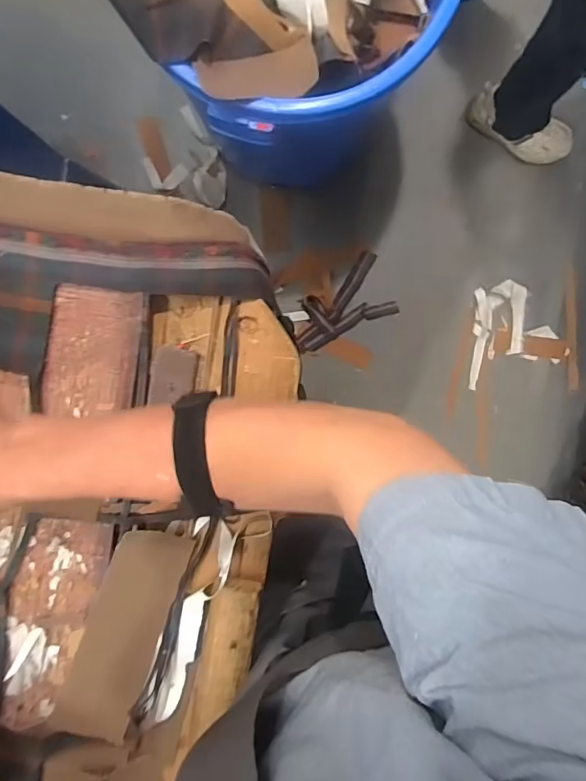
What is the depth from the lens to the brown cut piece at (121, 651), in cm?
46.0
